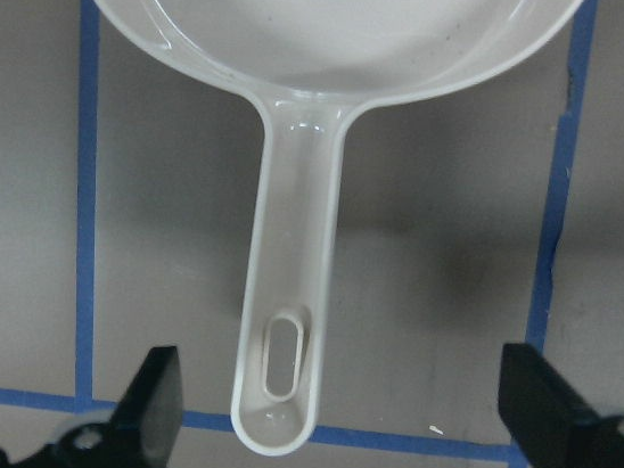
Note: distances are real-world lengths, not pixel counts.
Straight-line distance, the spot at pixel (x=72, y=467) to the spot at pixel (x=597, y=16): 30 cm.
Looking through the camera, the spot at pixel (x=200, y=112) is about 28 cm away.
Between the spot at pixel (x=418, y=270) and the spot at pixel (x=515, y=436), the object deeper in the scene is the spot at pixel (x=418, y=270).
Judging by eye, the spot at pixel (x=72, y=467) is 9 cm from the camera.
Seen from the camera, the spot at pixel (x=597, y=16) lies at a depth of 27 cm.
